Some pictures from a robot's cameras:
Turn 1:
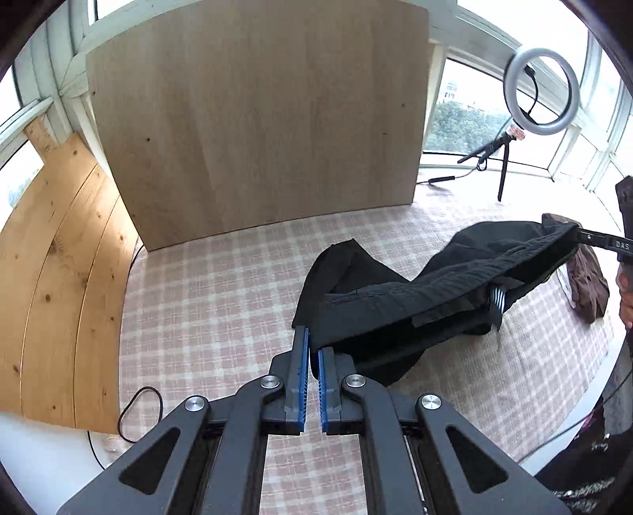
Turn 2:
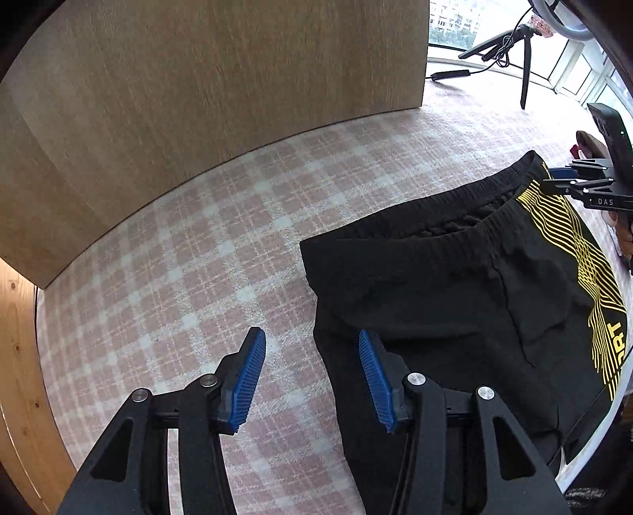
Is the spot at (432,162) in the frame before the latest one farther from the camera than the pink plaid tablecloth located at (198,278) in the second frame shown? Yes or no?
Yes.
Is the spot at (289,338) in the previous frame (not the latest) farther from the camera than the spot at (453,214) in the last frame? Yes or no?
Yes.
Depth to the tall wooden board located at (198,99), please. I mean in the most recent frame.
~13 cm.
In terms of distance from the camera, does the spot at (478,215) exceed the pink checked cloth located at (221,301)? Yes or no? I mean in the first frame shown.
Yes.
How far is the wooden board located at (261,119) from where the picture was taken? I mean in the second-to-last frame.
~29 cm.
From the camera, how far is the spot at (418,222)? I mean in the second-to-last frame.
~41 cm.
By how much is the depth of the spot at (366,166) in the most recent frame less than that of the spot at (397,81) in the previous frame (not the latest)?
10 cm.
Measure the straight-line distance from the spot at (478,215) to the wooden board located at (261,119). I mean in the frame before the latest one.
~47 cm.
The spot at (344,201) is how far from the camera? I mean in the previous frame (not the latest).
~42 cm.
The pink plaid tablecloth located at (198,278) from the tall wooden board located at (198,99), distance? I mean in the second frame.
~13 cm.
